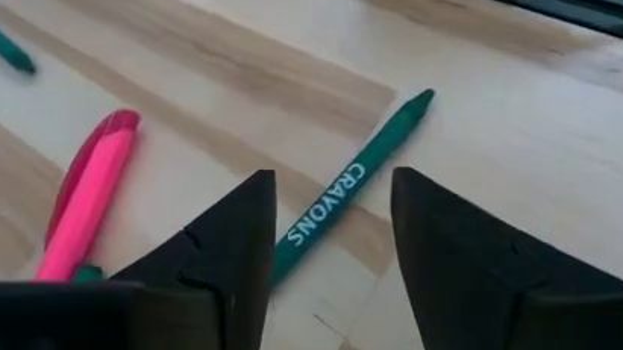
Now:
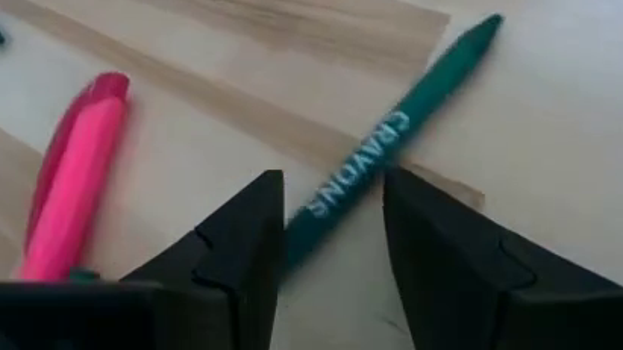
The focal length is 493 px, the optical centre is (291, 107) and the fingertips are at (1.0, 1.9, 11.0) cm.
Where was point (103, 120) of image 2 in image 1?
[117, 148]
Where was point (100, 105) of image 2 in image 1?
[116, 135]
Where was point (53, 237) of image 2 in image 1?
[69, 238]
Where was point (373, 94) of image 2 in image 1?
[334, 150]
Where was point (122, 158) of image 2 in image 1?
[129, 179]
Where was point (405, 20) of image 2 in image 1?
[361, 91]
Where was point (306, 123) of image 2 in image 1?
[283, 168]
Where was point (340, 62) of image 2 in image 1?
[308, 121]
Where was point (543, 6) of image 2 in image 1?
[466, 89]
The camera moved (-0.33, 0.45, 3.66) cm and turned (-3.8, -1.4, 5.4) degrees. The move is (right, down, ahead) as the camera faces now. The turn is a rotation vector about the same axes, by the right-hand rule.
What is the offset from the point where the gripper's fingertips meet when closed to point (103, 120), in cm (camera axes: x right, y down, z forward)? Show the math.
In image 1: (117, 148)
Lens distortion: small
With the camera's turn undone = (117, 148) rotated by (3.8, 1.4, -5.4) degrees = (134, 130)
Disparity in x = 134 - 103 = 31 px
Pixels from centre = 134 - 291 = -157 px
Depth = (focal length * move right - pixels from centre * move ahead) / disparity = (493 * (-0.33) - (-157) * 3.66) / 31 = (-162.69 - (-574.62)) / 31 = 411.93 / 31 = 13.3 cm
Right of the camera = (x - centre x) * depth / focal length = (103 - 291) * 13.3 / 493 = -5.1 cm
Down from the camera = (y - centre y) * depth / focal length = (120 - 107) * 13.3 / 493 = 0.4 cm
Offset = (right, down, depth) - fingertips = (-5.1, 0.4, 13.3) - (1.0, 1.9, 11.0) = (-6.1, -1.5, 2.3) cm
If I closed now, would that point be between the fingertips? no
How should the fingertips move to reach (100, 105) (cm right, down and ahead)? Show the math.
In image 1: (116, 135)
Lens distortion: small
With the camera's turn undone = (116, 135) rotated by (3.8, 1.4, -5.4) degrees = (132, 118)
Disparity in x = 132 - 100 = 32 px
Pixels from centre = 132 - 291 = -159 px
Depth = (focal length * move right - pixels from centre * move ahead) / disparity = (493 * (-0.33) - (-159) * 3.66) / 32 = (-162.69 - (-581.94)) / 32 = 419.25 / 32 = 13.1 cm
Right of the camera = (x - centre x) * depth / focal length = (100 - 291) * 13.1 / 493 = -5.1 cm
Down from the camera = (y - centre y) * depth / focal length = (105 - 107) * 13.1 / 493 = -0.1 cm
Offset = (right, down, depth) - fingertips = (-5.1, -0.1, 13.1) - (1.0, 1.9, 11.0) = (-6.1, -2.0, 2.1) cm
If I closed now, would that point be between the fingertips? no
